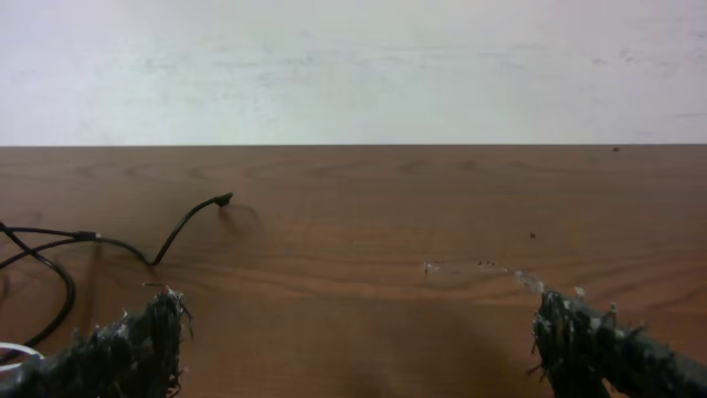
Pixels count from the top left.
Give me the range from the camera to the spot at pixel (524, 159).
The depth is 53.5 cm.
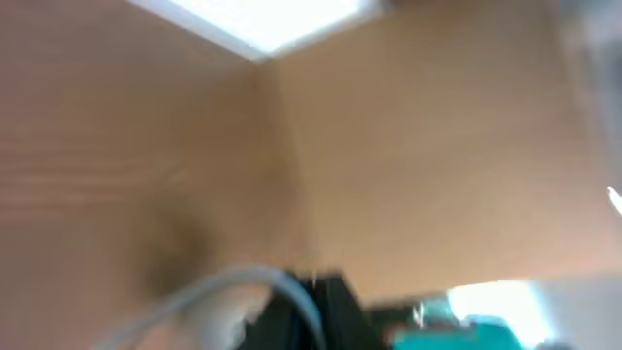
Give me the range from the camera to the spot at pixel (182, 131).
The depth is 63.0 cm.
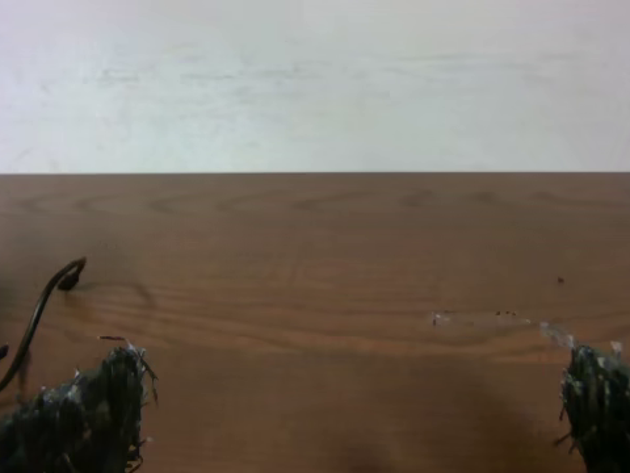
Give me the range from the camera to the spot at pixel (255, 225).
The depth is 49.6 cm.
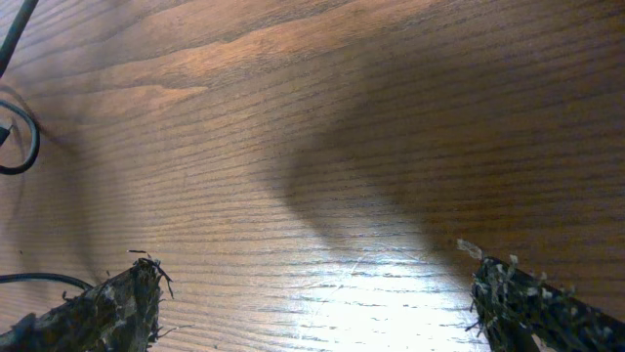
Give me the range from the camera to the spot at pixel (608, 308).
The depth is 9.3 cm.
